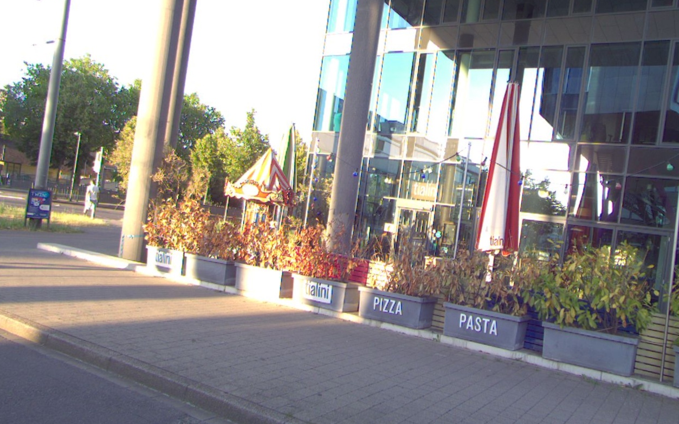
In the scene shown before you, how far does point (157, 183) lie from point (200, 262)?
3445 mm

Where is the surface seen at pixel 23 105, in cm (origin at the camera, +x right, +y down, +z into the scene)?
(-3592, -1168, 6586)

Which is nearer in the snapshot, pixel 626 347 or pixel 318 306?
pixel 626 347

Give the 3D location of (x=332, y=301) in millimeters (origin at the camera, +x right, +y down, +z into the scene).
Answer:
(-94, 1262, 7837)

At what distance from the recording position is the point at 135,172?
39.2 ft

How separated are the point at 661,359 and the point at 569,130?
382 inches

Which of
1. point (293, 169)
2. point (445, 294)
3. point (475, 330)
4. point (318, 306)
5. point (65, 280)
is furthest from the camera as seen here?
point (293, 169)

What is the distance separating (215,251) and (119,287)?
1578 millimetres

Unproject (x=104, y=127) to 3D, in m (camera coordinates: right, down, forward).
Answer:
(-27.72, -9.64, 67.25)

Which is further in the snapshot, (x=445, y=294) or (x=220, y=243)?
(x=220, y=243)

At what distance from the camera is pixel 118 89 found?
77.3m

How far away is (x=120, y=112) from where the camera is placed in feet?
241

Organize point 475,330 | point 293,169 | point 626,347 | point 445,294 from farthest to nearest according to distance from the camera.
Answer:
1. point 293,169
2. point 445,294
3. point 475,330
4. point 626,347

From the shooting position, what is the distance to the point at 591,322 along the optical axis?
5.88 m

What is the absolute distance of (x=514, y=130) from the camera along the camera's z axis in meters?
10.4

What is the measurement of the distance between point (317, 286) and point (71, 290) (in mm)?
3429

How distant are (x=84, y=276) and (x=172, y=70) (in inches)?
199

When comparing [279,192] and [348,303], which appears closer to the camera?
[348,303]

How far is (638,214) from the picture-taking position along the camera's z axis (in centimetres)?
1312

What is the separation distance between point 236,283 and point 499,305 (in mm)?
4608

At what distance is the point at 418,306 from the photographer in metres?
7.00

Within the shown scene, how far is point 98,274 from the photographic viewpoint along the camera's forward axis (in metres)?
9.67

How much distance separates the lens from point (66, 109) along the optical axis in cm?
6038
